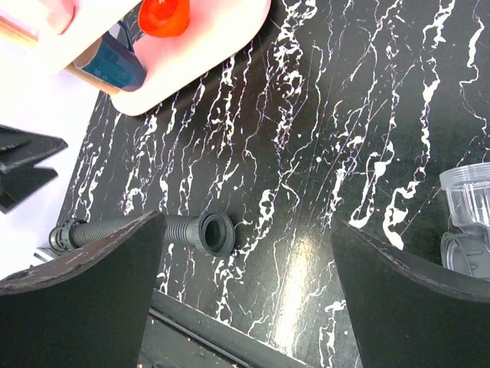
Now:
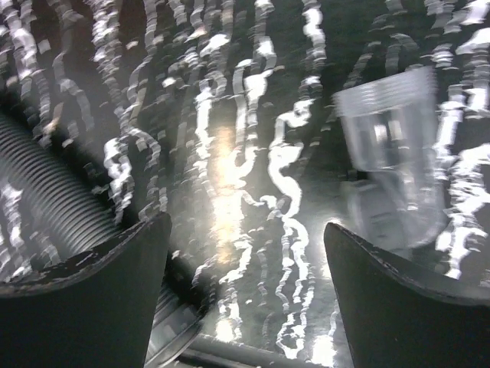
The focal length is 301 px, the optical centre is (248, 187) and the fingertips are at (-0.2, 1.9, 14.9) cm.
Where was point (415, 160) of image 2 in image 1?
out of view
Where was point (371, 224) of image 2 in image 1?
[464, 258]
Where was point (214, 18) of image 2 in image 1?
[355, 127]
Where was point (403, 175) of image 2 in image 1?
out of view
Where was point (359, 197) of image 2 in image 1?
[454, 241]
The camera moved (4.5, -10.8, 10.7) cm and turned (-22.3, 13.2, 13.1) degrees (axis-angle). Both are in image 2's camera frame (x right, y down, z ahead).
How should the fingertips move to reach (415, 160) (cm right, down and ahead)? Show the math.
Same point in image 1: out of view, so can't triangulate
Estimated depth: about 19.0 cm
Right of the camera: about 10.7 cm
Down from the camera: about -1.7 cm
From the fingertips = (right, down, depth) - fingertips = (10.7, -1.7, 19.0) - (-0.2, 1.9, 14.9) = (10.9, -3.6, 4.1) cm
Between the fingers? no
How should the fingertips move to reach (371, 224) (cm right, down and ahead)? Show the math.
Same point in image 1: (464, 258)
Lens distortion: small
Corrected for the turn = (464, 258) rotated by (22.3, -13.2, -13.1) degrees = (371, 100)
Parallax in y = 100 - 224 = -124 px
Pixels from centre = 100 - 187 = -87 px
Depth = (focal length * move down - pixels from centre * move ahead) / parallax = (301 * (-10.8) - (-87) * 10.7) / (-124) = (-3250.8 - (-930.9)) / (-124) = -2319.9 / (-124) = 18.7 cm
Right of the camera = (x - centre x) * depth / focal length = (371 - 248) * 18.7 / 301 = 7.6 cm
Down from the camera = (y - centre y) * depth / focal length = (224 - 187) * 18.7 / 301 = 2.3 cm
From the fingertips = (right, down, depth) - fingertips = (7.6, 2.3, 18.7) - (-0.2, 1.9, 14.9) = (7.8, 0.4, 3.8) cm
Between the fingers? no
